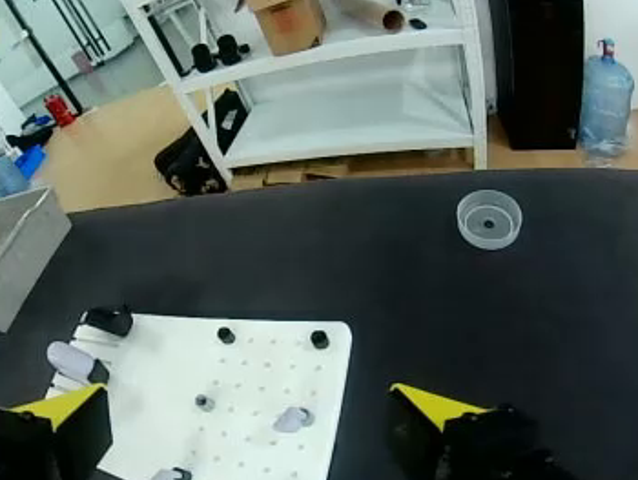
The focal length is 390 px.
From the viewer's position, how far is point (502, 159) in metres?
1.44

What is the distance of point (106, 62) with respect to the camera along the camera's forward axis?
125.91 inches

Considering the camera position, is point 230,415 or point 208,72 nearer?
point 230,415

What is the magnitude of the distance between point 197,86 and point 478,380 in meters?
1.46

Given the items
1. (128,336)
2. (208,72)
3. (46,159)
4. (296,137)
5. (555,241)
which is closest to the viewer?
(555,241)

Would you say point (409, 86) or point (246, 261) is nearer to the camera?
point (246, 261)

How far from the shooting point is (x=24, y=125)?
332.9 cm

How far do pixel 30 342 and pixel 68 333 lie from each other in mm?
76

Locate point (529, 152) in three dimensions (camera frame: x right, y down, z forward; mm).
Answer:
(897, -370, 1425)

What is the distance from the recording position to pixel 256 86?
192.5 centimetres

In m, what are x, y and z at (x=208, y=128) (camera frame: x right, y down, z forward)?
(-0.476, -0.499, 1.612)

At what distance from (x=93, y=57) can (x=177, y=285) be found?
389.6 cm

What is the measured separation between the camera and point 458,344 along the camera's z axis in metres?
0.26

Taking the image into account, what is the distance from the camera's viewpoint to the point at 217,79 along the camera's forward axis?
4.412 ft

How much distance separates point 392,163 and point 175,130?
5.175ft

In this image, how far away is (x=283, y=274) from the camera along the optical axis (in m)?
0.35

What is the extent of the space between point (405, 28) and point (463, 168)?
1.951 ft

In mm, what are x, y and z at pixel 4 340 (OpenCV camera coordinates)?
(-433, 139, 392)

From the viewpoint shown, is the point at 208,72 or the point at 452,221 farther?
the point at 208,72

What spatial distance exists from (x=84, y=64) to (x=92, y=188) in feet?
6.26

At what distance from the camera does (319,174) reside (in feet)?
5.23

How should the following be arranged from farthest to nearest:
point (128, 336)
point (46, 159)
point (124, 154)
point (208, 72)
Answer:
point (46, 159) > point (124, 154) > point (208, 72) > point (128, 336)

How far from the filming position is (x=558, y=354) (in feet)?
0.76
